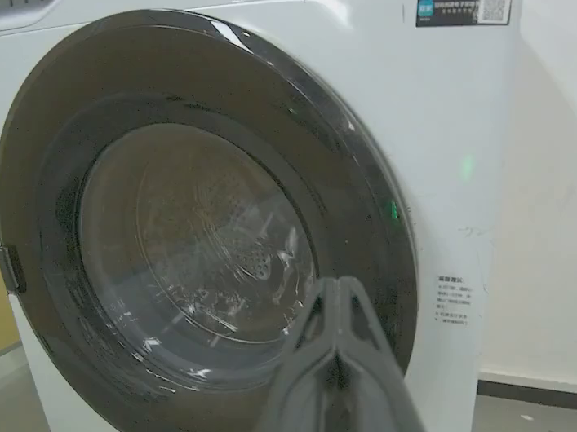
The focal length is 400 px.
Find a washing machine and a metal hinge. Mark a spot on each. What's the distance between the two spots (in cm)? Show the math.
Washing machine: at (236, 130), depth ≈ 35.1 cm
Metal hinge: at (11, 267), depth ≈ 46.9 cm
Gap in the image plane ≈ 32.3 cm
Depth gap = 46.9 - 35.1 = 11.8 cm
Total distance = √(gap in the image plane² + depth gap²) = √(32.3² + 11.8²) = 34.4 cm
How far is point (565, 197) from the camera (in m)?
0.749
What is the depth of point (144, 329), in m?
0.526
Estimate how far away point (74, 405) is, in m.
0.581
